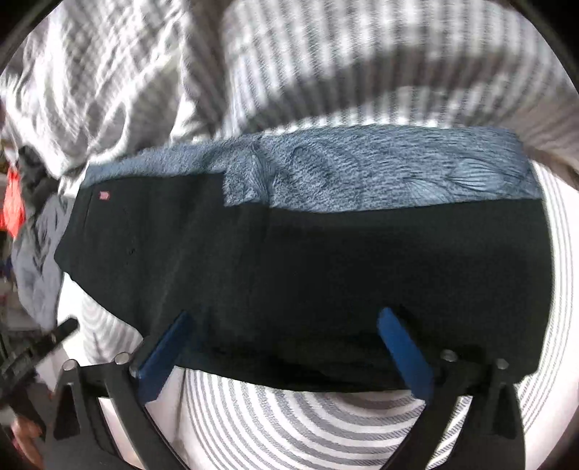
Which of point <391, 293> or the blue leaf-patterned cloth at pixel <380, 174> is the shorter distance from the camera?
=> point <391, 293>
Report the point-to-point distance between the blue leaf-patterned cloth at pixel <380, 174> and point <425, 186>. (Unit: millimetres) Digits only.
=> 36
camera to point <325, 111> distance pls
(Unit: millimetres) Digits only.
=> 157
